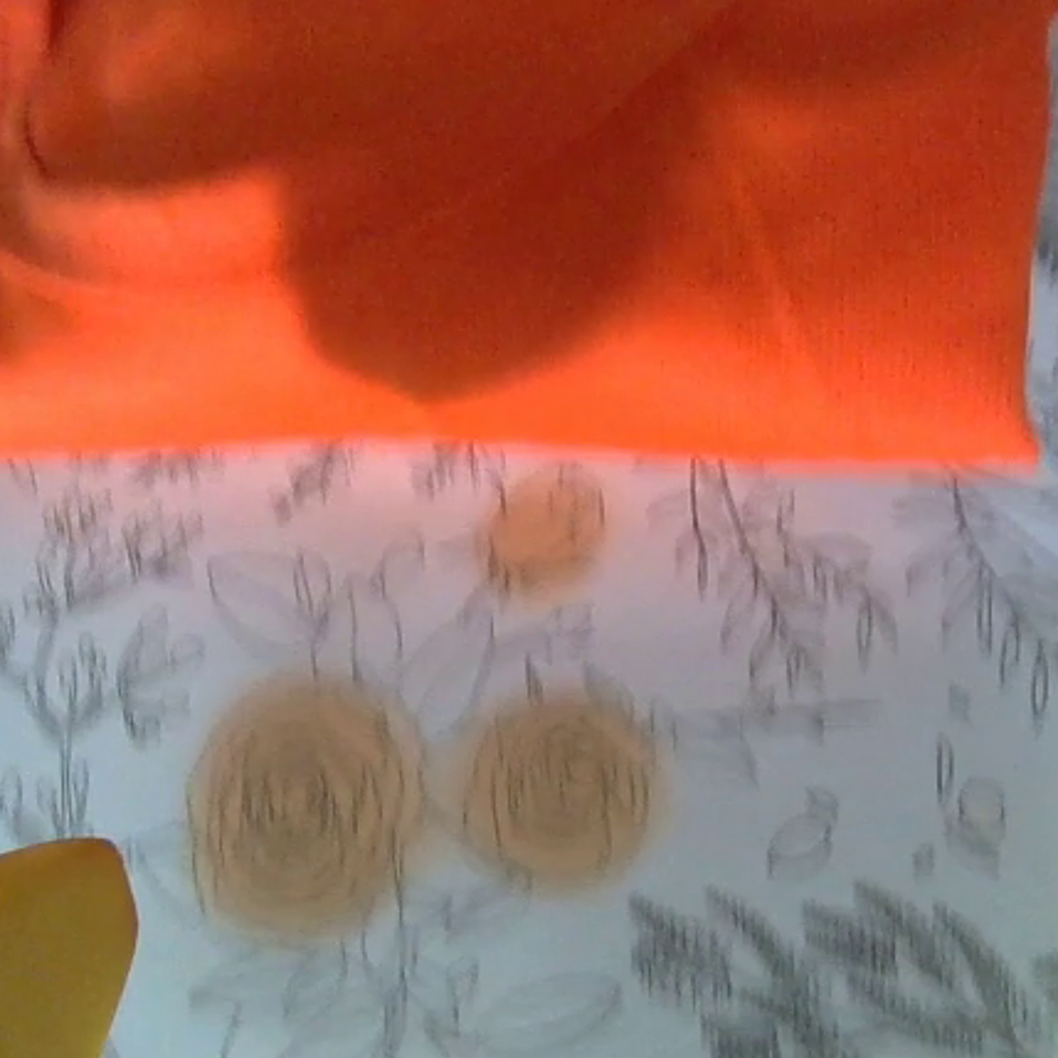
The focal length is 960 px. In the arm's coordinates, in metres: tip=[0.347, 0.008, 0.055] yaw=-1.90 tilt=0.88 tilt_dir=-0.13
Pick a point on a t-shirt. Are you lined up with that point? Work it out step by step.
T-shirt: pixel (533, 183)
Where the gripper would land if it went straight down: (673, 896)
Error right in the image ≈ -0.004 m
Error up in the image ≈ 0.080 m
Image right, in the arm's axes = (cos(yaw), sin(yaw)) = (cos(-1.90), sin(-1.90)) = (-0.323, -0.946)
Image up, in the arm's axes = (-sin(yaw), cos(yaw)) = (0.946, -0.323)
Move = error right · image right + error up · image up = -0.004 · (-0.323, -0.946) + 0.080 · (0.946, -0.323) = (0.077, -0.022) m
New position = tip + move = (0.347, 0.008) + (0.077, -0.022) = (0.424, -0.014) m
Length of the move = √(0.077² + (-0.022)²) = 0.080 m
Lined up (within 0.02 m)? 0.080 ≥ 0.02, so no
